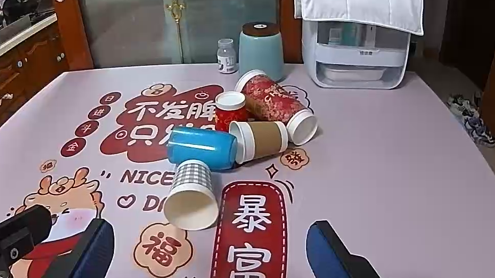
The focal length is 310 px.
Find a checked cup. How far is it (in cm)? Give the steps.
Pixel: (194, 195)
Edges: (190, 160), (190, 230)
Span in the image = 230 - 160 = 70 px
Real span ≈ 10.0 cm
Distance = focal length * real span / span in the image = 310 * 10.0 / 70 = 44.3 cm
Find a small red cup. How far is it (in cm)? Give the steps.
Pixel: (230, 110)
Edges: (214, 112), (247, 110)
Span in the image = sqrt((247 - 214)^2 + (112 - 110)^2) = 33 px
Real span ≈ 5.8 cm
Distance = focal length * real span / span in the image = 310 * 5.8 / 33 = 54.5 cm
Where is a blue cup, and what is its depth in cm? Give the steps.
Pixel: (203, 149)
Edges: (167, 143), (235, 154)
Span in the image = sqrt((235 - 167)^2 + (154 - 143)^2) = 69 px
Real span ≈ 11.0 cm
Distance = focal length * real span / span in the image = 310 * 11.0 / 69 = 49.4 cm
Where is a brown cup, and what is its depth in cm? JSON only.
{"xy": [260, 140], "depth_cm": 49.7}
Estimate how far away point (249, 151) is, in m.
0.495
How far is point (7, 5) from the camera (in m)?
1.864
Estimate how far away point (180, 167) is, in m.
0.460
